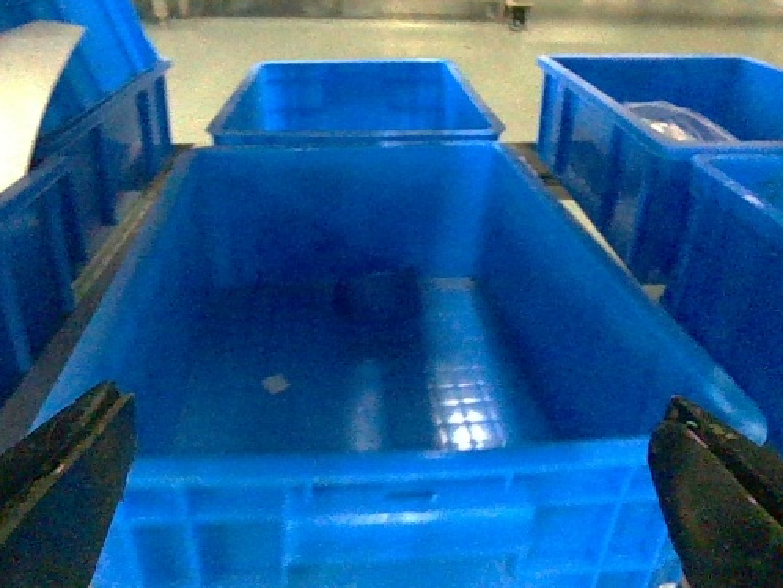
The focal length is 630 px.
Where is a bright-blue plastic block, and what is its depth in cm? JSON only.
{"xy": [329, 323], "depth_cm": 63.9}
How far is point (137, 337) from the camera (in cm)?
39.2
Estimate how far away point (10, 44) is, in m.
0.592
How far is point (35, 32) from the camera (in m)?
0.593
